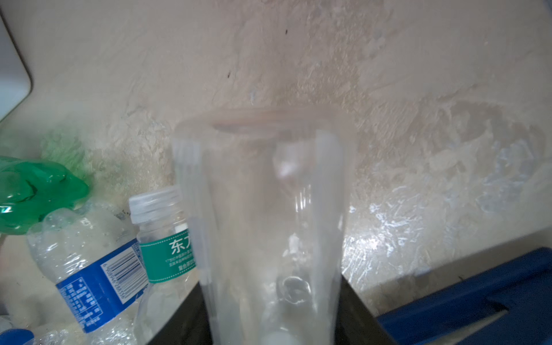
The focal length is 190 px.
Question: Need depth of the spot at <491, 94> from the camera. Measure in cm. Reply in plain English.
Answer: Measured from the camera, the spot at <491, 94> is 12.8cm away.

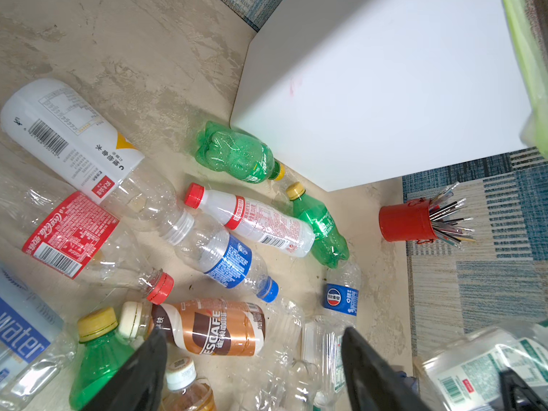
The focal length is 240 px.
Question: Need depth of the spot at <373, 81> from the camera. Measure in cm. Reply in plain English.
Answer: Measured from the camera, the spot at <373, 81> is 26.4cm away.

